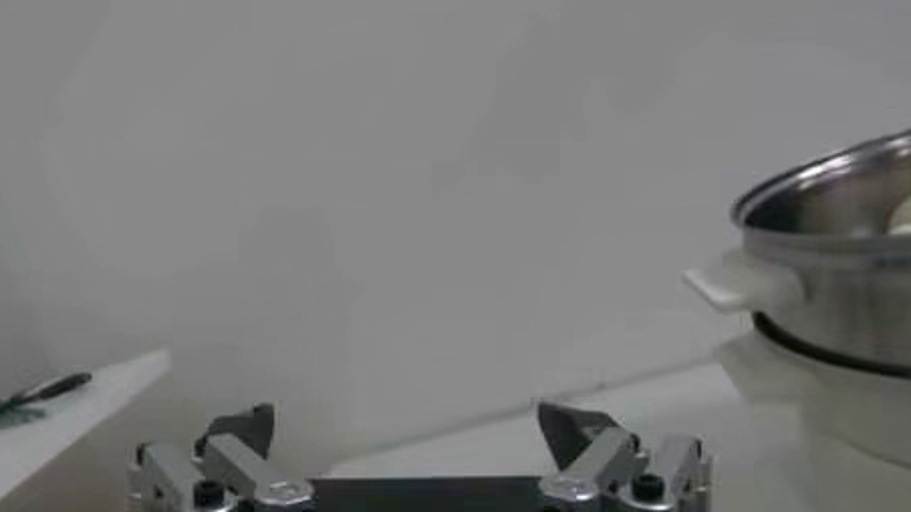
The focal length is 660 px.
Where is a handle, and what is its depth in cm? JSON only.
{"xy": [740, 283], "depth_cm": 38.0}
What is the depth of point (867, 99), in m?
0.662
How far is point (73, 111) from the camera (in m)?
0.782
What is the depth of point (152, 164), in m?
0.779
